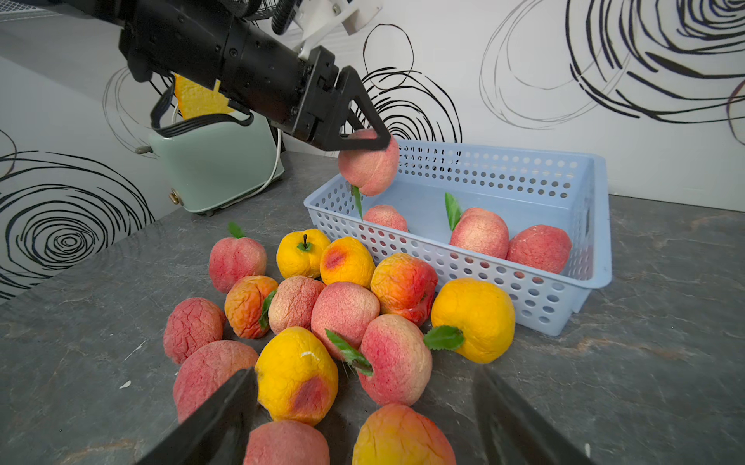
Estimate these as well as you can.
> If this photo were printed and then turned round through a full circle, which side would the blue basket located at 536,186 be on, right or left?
right
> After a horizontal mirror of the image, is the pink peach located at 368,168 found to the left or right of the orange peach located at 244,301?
left
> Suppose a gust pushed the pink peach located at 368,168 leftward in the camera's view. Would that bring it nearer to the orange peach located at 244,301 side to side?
yes
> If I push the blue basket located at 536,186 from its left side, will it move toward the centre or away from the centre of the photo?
away from the centre
